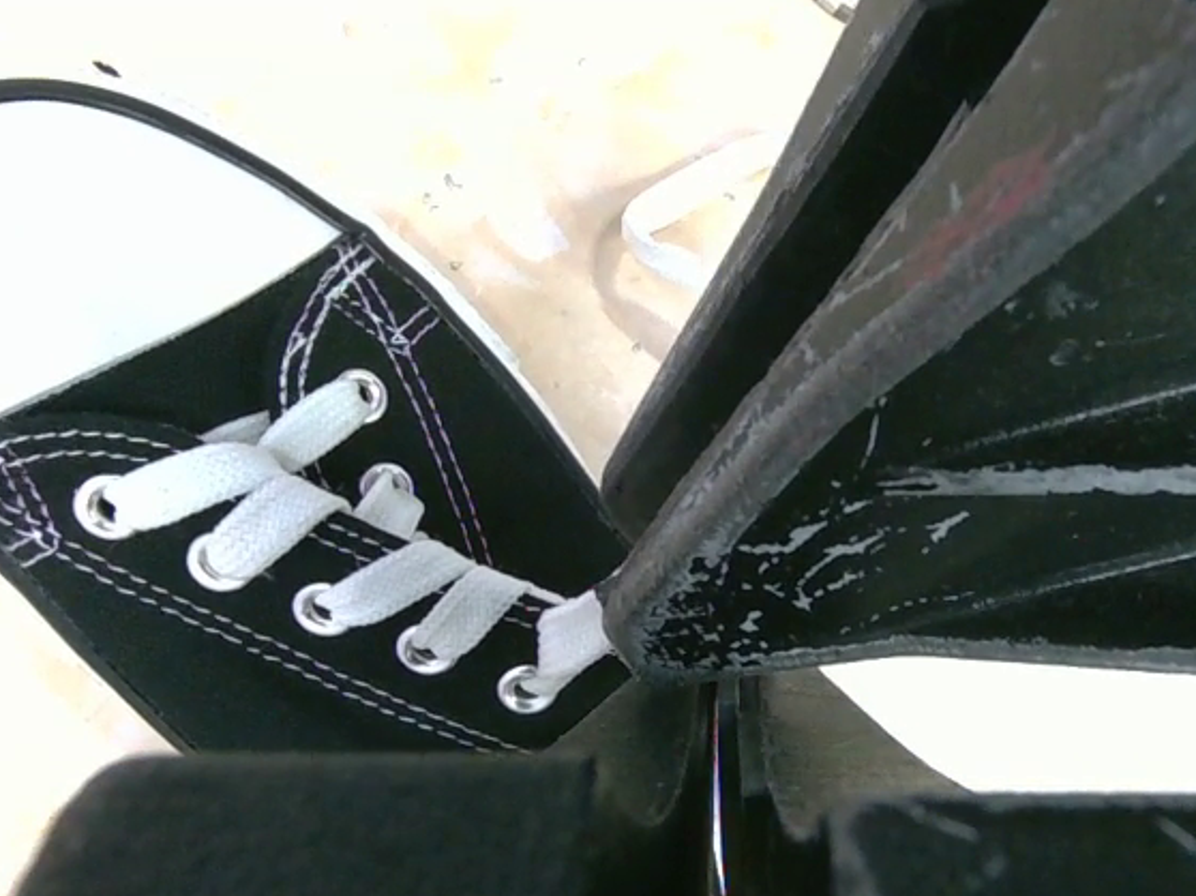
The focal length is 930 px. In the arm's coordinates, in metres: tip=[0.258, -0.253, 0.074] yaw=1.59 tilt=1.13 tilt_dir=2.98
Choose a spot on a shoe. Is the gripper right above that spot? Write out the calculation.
Shoe: pixel (234, 444)
Going straight down, the gripper lands at: (733, 607)
Offset right in the image ≈ -0.077 m
Offset up in the image ≈ 0.022 m
Image right, in the arm's axes = (cos(yaw), sin(yaw)) = (cos(1.59), sin(1.59)) = (-0.019, 1.000)
Image up, in the arm's axes = (-sin(yaw), cos(yaw)) = (-1.000, -0.019)
Move = offset right * image right + offset up * image up = -0.077 * (-0.019, 1.000) + 0.022 * (-1.000, -0.019) = (-0.021, -0.077) m
Target = tip + move = (0.258, -0.253) + (-0.021, -0.077) = (0.237, -0.330) m
Distance to move = sqrt((-0.021)^2 + (-0.077)^2) = 0.080 m
Lined up (within 0.02 m)? 0.080 >= 0.02, so no
